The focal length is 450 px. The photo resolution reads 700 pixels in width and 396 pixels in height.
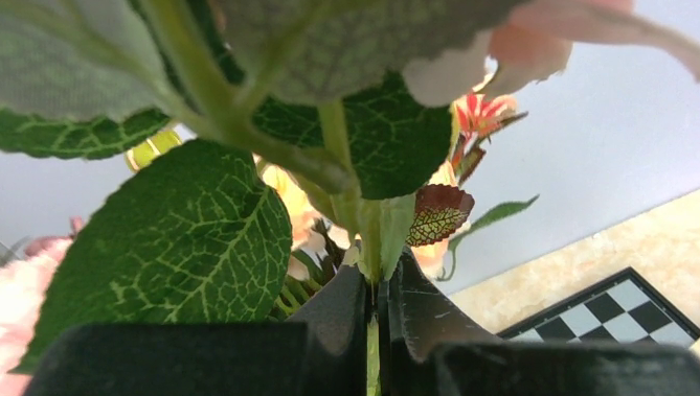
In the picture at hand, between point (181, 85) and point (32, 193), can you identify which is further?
point (32, 193)

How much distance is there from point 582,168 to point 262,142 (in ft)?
1.915

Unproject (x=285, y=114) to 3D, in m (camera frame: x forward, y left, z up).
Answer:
(0.075, 0.011, 0.014)

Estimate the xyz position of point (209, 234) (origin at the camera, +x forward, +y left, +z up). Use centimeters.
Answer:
(10.8, 3.2, -0.8)

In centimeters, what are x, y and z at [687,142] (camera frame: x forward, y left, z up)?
(58.8, -46.8, 7.7)

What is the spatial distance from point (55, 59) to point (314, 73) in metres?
0.035

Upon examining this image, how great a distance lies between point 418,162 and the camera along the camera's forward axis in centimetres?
8.5

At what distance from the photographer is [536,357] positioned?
32 millimetres

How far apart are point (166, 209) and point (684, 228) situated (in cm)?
73.2

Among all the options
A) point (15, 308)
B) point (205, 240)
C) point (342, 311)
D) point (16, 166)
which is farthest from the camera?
point (16, 166)

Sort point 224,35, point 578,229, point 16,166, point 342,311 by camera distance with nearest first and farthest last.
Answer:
point 224,35 → point 342,311 → point 16,166 → point 578,229

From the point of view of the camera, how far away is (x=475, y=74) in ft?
0.221

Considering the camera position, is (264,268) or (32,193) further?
(32,193)

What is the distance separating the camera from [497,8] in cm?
5.8

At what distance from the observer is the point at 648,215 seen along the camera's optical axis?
64.8 cm

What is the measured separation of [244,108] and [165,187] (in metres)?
0.039

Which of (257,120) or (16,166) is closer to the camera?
(257,120)

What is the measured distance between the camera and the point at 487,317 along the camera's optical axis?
2.011 ft

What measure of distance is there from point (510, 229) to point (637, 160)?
19.8cm

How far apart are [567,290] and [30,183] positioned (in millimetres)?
626

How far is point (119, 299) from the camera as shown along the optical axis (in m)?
0.102

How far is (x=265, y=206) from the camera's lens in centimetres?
11.6

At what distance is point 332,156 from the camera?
8.4 centimetres
